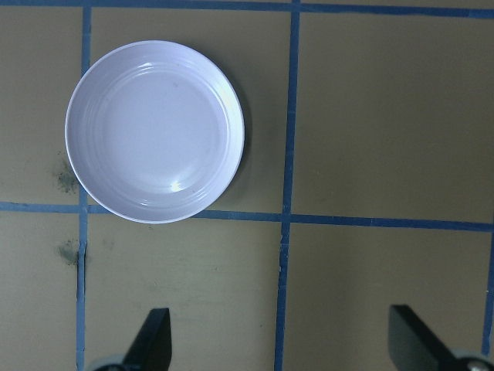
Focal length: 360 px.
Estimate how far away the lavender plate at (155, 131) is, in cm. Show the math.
True size ~ 20.1 cm
Edge pixels: (154, 40), (154, 223)
Apparent size = 223 - 40 = 183 px
Distance = focal length * true size / apparent size = 360 * 20.1 / 183 = 39.5 cm
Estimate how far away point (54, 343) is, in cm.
43.5
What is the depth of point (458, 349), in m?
0.42
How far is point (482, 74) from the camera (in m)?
0.40
